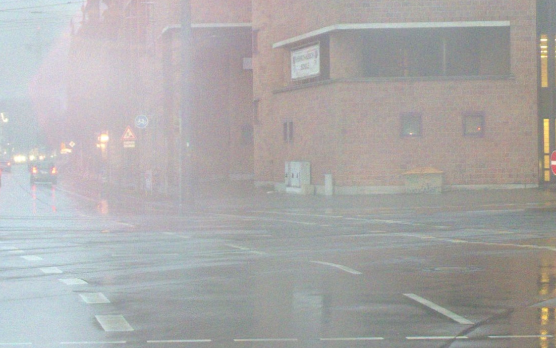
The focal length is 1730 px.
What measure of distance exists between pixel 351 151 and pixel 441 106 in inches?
152

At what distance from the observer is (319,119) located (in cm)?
7245

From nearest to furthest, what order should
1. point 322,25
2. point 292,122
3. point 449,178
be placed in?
point 449,178 < point 322,25 < point 292,122

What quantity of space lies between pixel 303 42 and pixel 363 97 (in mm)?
9391

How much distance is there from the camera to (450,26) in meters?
66.3

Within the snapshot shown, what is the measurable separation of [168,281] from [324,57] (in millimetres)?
14053

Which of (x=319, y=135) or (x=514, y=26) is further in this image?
(x=319, y=135)

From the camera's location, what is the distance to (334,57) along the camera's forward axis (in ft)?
230

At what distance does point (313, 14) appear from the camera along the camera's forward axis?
7321 centimetres

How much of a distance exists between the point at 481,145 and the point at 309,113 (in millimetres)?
10707

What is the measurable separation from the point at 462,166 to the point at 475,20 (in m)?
5.58

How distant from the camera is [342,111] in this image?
223ft

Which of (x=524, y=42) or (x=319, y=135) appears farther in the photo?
(x=319, y=135)

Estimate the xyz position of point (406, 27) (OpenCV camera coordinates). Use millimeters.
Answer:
(4945, -5630, 66596)

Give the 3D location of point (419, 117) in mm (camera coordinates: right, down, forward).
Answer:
(5433, -2174, 66530)

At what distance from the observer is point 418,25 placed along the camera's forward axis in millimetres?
66395

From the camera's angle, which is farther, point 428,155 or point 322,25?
point 322,25

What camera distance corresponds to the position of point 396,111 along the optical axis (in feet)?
218

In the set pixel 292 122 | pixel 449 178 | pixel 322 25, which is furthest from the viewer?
pixel 292 122

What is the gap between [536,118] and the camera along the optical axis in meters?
66.0

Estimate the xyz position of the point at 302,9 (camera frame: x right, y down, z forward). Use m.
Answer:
(1.06, -7.10, 75.01)

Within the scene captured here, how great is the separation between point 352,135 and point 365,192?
7.41ft

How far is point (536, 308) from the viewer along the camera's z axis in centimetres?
6603
